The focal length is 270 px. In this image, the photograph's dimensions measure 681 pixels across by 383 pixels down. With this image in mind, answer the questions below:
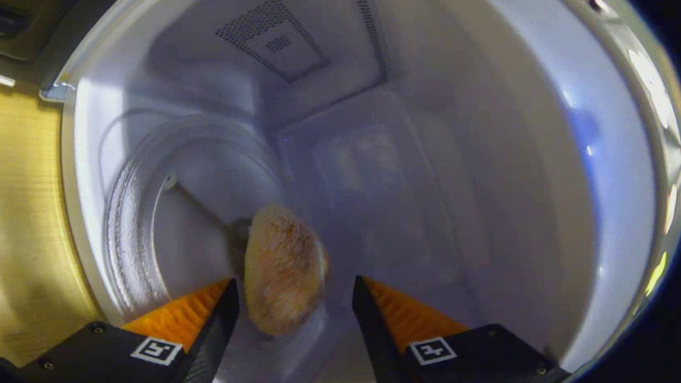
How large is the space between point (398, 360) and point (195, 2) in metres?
0.199

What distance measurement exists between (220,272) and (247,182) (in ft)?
0.337

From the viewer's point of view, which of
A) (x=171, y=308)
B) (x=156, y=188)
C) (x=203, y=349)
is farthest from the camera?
(x=156, y=188)

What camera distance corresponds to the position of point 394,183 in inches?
15.11

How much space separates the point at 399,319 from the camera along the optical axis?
0.106 m

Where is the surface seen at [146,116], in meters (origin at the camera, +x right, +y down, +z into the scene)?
(-0.128, -0.056, 0.133)

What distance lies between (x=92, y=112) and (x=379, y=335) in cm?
20.0

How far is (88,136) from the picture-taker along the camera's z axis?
0.294 feet

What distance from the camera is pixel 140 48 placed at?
0.089 metres

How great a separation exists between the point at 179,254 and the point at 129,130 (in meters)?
0.096

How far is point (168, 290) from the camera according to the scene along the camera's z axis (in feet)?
0.393

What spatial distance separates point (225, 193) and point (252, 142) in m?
0.083

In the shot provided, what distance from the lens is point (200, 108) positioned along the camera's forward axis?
182 mm

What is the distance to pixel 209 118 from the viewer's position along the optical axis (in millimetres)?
195

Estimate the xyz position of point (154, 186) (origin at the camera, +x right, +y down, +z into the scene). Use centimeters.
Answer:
(-11.5, -0.1, 13.3)

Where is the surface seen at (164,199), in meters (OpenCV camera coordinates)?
(-0.111, 0.007, 0.139)

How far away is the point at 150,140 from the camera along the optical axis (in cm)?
13.5

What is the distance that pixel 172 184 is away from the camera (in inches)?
5.83

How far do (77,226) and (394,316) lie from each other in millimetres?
166

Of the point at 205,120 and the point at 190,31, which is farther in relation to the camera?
the point at 205,120

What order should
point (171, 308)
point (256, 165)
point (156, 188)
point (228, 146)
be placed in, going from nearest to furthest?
1. point (171, 308)
2. point (156, 188)
3. point (228, 146)
4. point (256, 165)

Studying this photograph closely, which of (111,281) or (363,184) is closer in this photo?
(111,281)

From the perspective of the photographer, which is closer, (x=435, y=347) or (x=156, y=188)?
(x=435, y=347)
